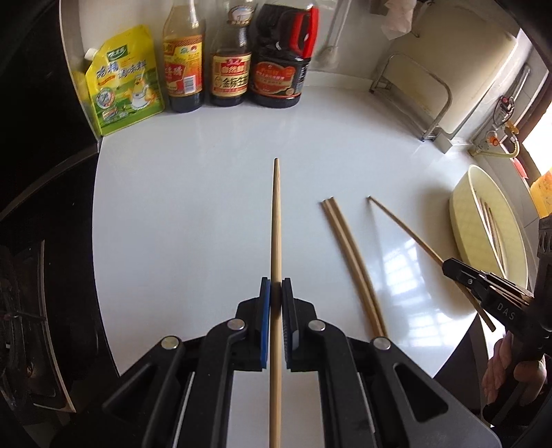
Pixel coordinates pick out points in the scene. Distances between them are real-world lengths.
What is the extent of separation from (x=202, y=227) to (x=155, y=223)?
0.055m

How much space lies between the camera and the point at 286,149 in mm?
285

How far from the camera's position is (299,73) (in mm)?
276

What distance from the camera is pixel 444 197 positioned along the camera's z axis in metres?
0.319

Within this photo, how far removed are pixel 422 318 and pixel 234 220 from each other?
262 millimetres

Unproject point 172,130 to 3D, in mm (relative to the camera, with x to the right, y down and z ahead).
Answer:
(-159, -155, 272)

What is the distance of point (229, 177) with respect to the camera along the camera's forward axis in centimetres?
24.6

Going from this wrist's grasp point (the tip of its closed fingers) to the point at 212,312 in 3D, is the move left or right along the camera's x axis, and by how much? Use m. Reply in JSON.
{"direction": "left", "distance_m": 0.058}

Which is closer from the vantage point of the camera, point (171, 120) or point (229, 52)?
point (229, 52)

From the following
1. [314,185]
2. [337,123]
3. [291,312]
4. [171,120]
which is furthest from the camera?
[337,123]

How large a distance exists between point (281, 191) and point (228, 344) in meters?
0.207

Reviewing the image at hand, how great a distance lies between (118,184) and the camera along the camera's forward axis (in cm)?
21.7

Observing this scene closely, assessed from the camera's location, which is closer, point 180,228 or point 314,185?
point 180,228

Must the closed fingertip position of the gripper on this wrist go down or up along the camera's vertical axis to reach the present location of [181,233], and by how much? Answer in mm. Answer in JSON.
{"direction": "up", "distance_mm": 32}

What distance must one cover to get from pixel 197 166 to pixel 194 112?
0.135 metres

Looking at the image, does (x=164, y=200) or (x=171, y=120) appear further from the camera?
(x=171, y=120)

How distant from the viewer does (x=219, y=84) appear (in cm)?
27.3

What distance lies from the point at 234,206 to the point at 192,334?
0.141 m

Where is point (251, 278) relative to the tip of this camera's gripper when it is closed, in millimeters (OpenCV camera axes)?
(-22, 11, 67)

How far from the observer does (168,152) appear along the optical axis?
0.825 feet

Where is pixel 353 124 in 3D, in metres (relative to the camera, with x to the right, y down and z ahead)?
(0.153, -0.208, 0.355)

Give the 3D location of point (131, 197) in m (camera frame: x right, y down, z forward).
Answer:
(-0.176, -0.040, 0.213)

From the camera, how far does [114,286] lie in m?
0.166

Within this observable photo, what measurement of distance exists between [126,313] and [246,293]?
12.5 cm

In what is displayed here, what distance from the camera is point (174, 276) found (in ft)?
0.606

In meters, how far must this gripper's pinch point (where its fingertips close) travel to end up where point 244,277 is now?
0.073

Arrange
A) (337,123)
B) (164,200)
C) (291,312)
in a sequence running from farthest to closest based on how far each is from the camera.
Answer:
(337,123), (164,200), (291,312)
